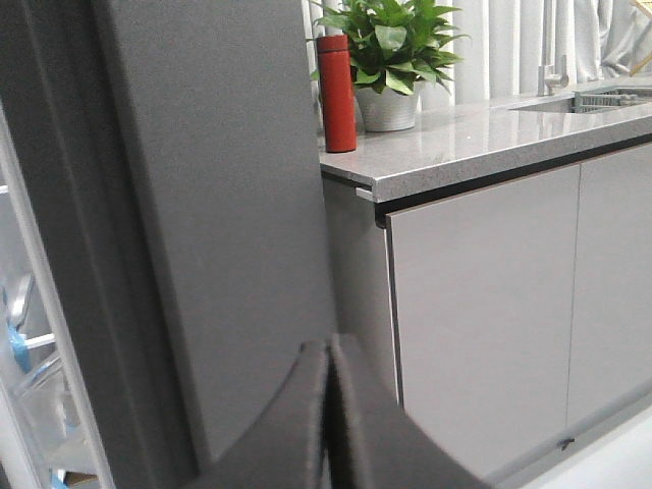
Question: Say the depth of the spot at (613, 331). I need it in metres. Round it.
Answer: Close to 1.32 metres.

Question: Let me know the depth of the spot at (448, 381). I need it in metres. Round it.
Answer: Looks like 1.04 metres.

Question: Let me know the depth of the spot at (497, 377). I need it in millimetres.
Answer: Looks like 1126 millimetres.

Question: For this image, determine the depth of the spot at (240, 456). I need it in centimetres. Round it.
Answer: 7 centimetres, roughly.

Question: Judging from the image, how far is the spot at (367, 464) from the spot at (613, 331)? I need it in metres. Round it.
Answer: Roughly 1.49 metres.

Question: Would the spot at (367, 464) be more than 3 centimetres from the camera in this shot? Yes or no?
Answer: yes

